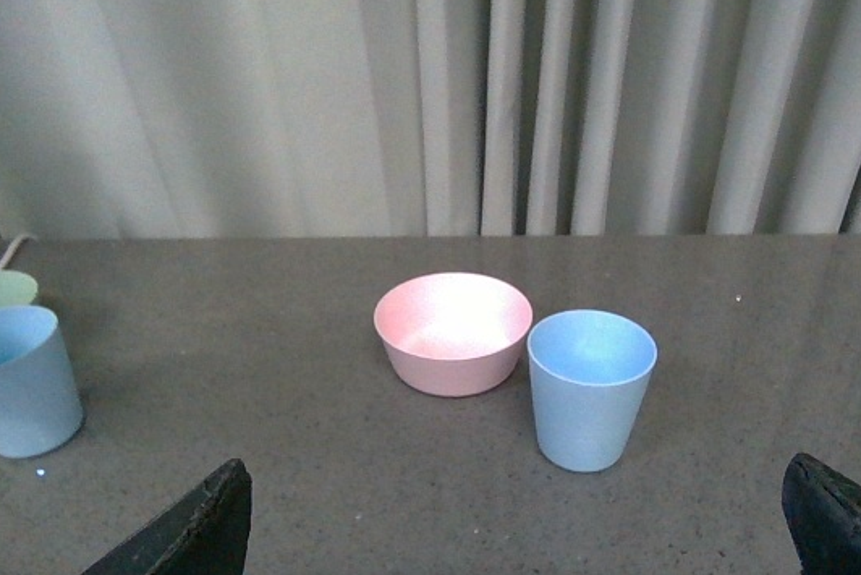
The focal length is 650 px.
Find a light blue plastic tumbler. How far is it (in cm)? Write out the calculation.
Position in the image: (593, 358)
Edge pixels: (592, 310), (592, 472)
Size in the image = 472 - 310 = 162 px
Real size ≈ 10.4 cm
Distance = focal length × real size / size in the image = 650 × 10.4 / 162 = 41.7 cm
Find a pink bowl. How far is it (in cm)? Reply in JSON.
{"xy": [452, 329], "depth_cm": 54.1}
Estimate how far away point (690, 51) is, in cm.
59.4
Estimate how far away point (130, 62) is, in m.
0.613
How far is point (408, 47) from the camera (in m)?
0.600
